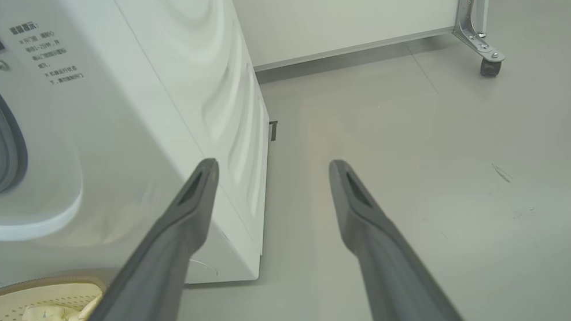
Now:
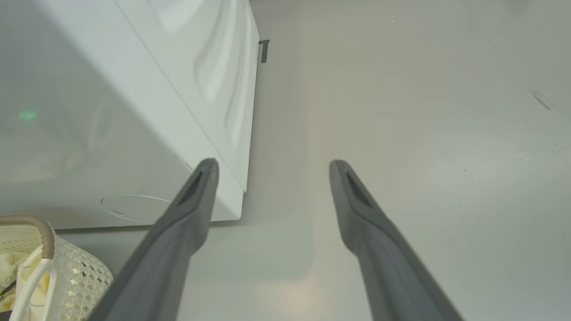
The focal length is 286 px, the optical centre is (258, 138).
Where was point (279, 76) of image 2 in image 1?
[286, 153]
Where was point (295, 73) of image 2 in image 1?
[300, 150]
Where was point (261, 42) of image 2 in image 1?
[271, 123]
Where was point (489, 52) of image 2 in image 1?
[458, 135]
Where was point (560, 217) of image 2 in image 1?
[521, 275]
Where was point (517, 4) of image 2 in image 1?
[480, 94]
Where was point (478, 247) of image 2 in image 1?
[456, 302]
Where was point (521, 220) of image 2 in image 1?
[490, 278]
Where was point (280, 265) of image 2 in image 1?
[293, 320]
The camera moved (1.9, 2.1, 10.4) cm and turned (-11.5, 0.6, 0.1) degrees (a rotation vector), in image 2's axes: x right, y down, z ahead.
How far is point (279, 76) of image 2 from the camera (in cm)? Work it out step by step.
In image 1: (286, 153)
Lens distortion: small
With the camera's turn undone = (286, 153) rotated by (11.5, -0.6, -0.1) degrees = (283, 95)
Shift in y = 95 - 76 = 19 px
Pixels from centre = 95 - 138 = -43 px
Depth = (focal length · move down - pixels from centre · move ahead) / shift = (286 · 2.1 - (-43) · 10.4) / 19 = (600.6 - (-447.2)) / 19 = 1047.8 / 19 = 55.1 cm
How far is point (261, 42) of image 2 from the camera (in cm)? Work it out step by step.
In image 1: (271, 123)
Lens distortion: small
With the camera's turn undone = (271, 123) rotated by (11.5, -0.6, -0.1) degrees = (268, 64)
Shift in y = 64 - 42 = 22 px
Pixels from centre = 64 - 138 = -74 px
Depth = (focal length · move down - pixels from centre · move ahead) / shift = (286 · 2.1 - (-74) · 10.4) / 22 = (600.6 - (-769.6)) / 22 = 1370.2 / 22 = 62.3 cm
